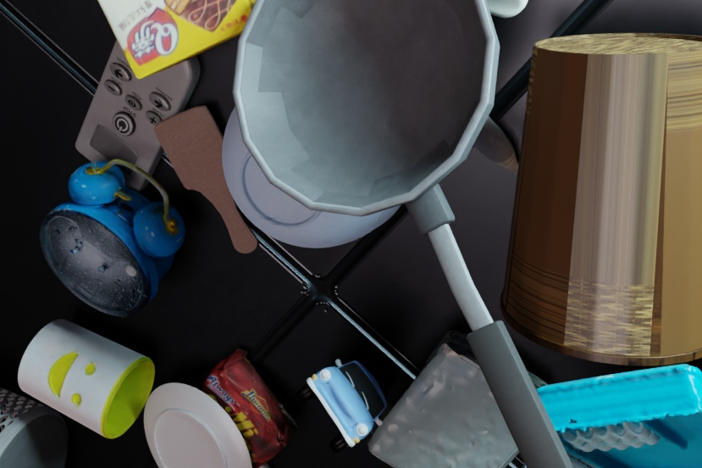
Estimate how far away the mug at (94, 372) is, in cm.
76.8
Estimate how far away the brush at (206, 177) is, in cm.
65.2
